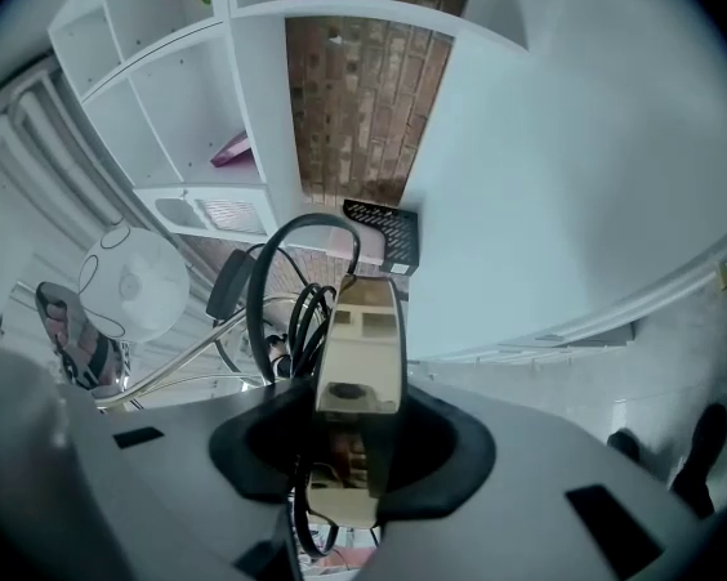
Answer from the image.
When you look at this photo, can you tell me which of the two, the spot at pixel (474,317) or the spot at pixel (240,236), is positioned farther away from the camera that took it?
the spot at pixel (240,236)
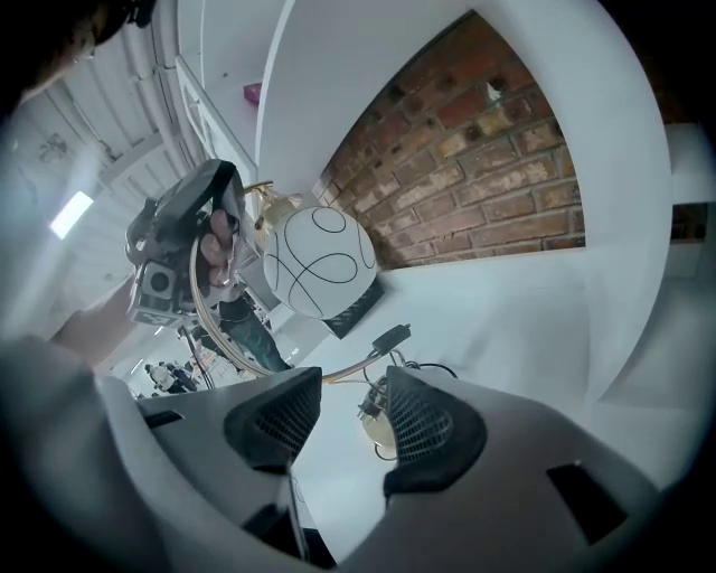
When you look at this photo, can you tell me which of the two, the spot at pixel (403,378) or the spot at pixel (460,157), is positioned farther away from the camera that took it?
the spot at pixel (460,157)
